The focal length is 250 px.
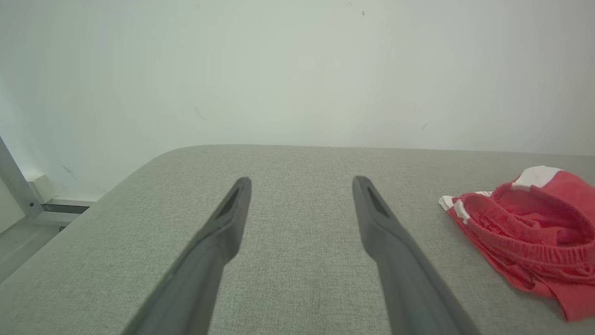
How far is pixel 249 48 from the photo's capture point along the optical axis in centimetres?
59.4

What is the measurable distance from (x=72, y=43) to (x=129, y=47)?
0.150 metres

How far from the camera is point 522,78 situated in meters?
0.586

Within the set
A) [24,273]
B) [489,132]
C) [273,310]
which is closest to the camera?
[273,310]

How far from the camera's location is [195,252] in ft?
0.233

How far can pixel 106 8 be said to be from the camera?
0.566 meters

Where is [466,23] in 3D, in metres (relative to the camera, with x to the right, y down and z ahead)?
(0.377, -0.320, 0.551)

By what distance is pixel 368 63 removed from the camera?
597 millimetres

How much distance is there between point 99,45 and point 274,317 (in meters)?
0.741

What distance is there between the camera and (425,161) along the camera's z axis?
1.409ft

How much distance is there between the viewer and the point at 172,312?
55mm

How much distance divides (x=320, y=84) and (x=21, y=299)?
0.613 meters

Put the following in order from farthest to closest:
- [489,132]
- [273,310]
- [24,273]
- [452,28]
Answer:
[489,132], [452,28], [24,273], [273,310]

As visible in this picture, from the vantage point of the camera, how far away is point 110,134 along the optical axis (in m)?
0.694

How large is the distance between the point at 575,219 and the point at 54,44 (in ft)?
3.336

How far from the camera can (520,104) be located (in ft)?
2.003

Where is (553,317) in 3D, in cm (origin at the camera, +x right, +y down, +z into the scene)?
(21.3, 12.4, 18.9)

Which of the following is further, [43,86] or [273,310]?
[43,86]

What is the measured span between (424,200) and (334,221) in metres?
0.127

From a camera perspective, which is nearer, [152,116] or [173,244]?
[173,244]

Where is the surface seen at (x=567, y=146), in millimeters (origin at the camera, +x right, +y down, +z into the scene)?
(729, -58, 641)

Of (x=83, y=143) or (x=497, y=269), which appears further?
(x=83, y=143)

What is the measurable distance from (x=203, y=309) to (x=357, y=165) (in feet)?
1.204
